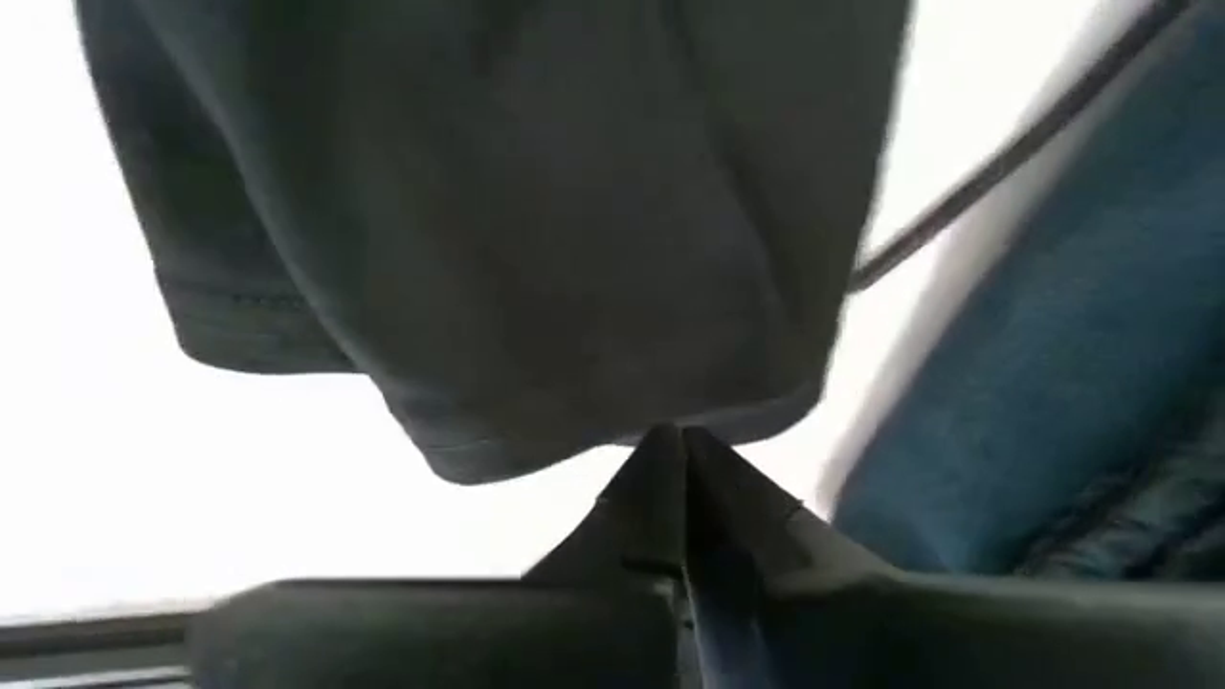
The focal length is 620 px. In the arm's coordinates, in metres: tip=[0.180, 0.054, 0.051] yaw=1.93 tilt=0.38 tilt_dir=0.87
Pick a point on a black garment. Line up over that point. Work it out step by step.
Black garment: pixel (500, 201)
Where the gripper would land: (612, 281)
Gap right in the image ≈ -0.025 m
Gap up in the image ≈ 0.028 m
Image right, in the arm's axes = (cos(yaw), sin(yaw)) = (cos(1.93), sin(1.93)) = (-0.352, 0.936)
Image up, in the arm's axes = (-sin(yaw), cos(yaw)) = (-0.936, -0.352)
Move = gap right × image right + gap up × image up = -0.025 × (-0.352, 0.936) + 0.028 × (-0.936, -0.352) = (-0.017, -0.033) m
Target = tip + move = (0.180, 0.054) + (-0.017, -0.033) = (0.163, 0.021) m
Length of the move = √((-0.017)² + (-0.033)²) = 0.037 m
Lined up before moving (within 0.02 m)? 0.037 ≥ 0.02, so no
